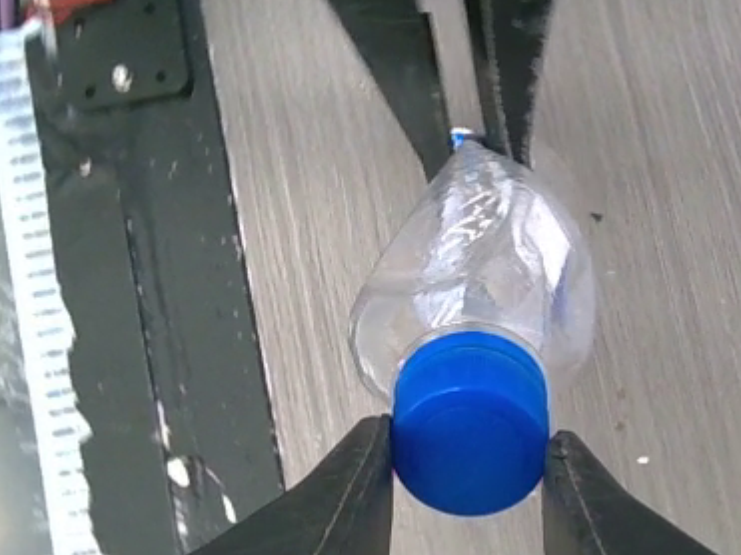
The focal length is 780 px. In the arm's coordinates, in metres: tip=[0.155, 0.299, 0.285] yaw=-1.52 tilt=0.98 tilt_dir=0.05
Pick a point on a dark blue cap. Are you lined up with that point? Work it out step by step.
Dark blue cap: pixel (472, 402)
Where the gripper would land, going straight down: (467, 440)
Error right in the image ≈ 0.001 m
Error up in the image ≈ 0.007 m
Image right, in the arm's axes = (cos(yaw), sin(yaw)) = (cos(-1.52), sin(-1.52)) = (0.051, -0.999)
Image up, in the arm's axes = (-sin(yaw), cos(yaw)) = (0.999, 0.051)
Move = error right × image right + error up × image up = 0.001 × (0.051, -0.999) + 0.007 × (0.999, 0.051) = (0.007, -0.001) m
Goal = tip + move = (0.155, 0.299) + (0.007, -0.001) = (0.162, 0.298) m
Length of the move = √(0.007² + (-0.001)²) = 0.007 m
Lined up (within 0.02 m)? 0.007 < 0.02, so yes
